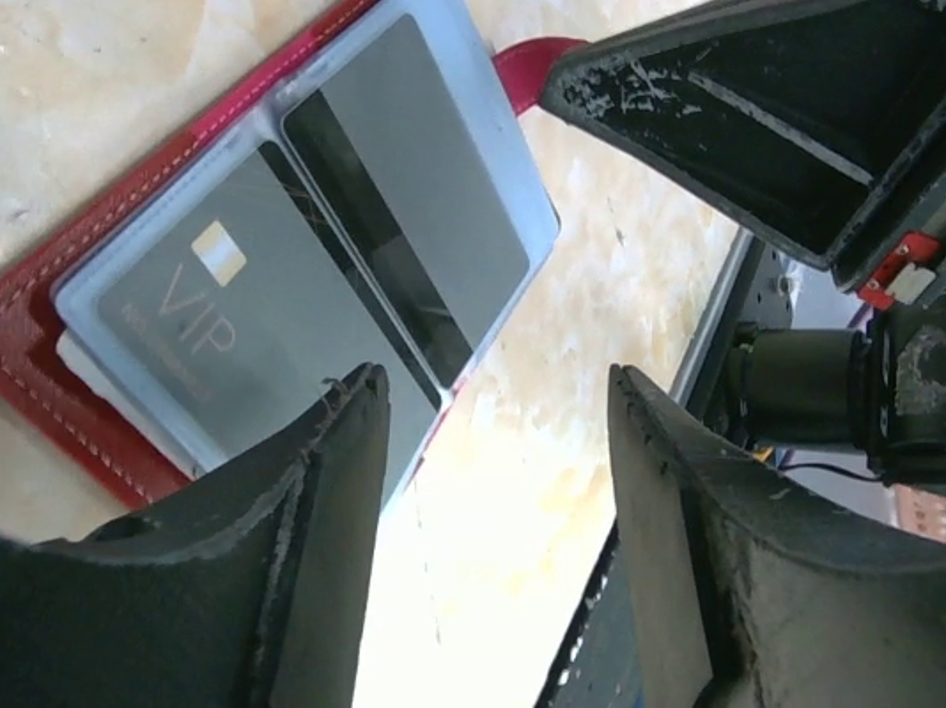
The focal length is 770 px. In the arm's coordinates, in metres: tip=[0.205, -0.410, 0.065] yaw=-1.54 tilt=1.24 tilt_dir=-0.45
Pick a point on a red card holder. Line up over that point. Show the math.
Red card holder: at (6, 326)
Going straight down, the gripper lands at: (313, 381)
Gap right in the image ≈ -0.070 m
Gap up in the image ≈ 0.008 m
Image right, in the arm's axes = (cos(yaw), sin(yaw)) = (cos(-1.54), sin(-1.54)) = (0.031, -1.000)
Image up, in the arm's axes = (-sin(yaw), cos(yaw)) = (1.000, 0.031)
Move = gap right × image right + gap up × image up = -0.070 × (0.031, -1.000) + 0.008 × (1.000, 0.031) = (0.006, 0.070) m
New position = tip + move = (0.205, -0.410) + (0.006, 0.070) = (0.211, -0.340) m
Distance to move = √(0.006² + 0.070²) = 0.070 m
Lined up before the move (within 0.02 m)? 0.070 ≥ 0.02, so no
